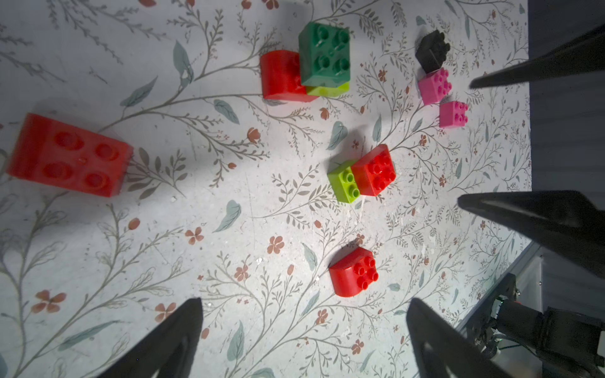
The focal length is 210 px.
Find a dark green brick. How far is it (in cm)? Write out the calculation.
Location: (324, 49)
Edge pixels: (299, 55), (349, 54)
Apparent span = sqrt((349 - 299)**2 + (55 - 54)**2) = 50 px
Physical span ~ 3.5 cm
Distance from the camera = focal length * physical span / apparent span = 210 * 3.5 / 50 = 14.7 cm
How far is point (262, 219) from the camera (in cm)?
18.9
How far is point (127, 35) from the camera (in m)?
0.137
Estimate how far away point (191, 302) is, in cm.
8.9
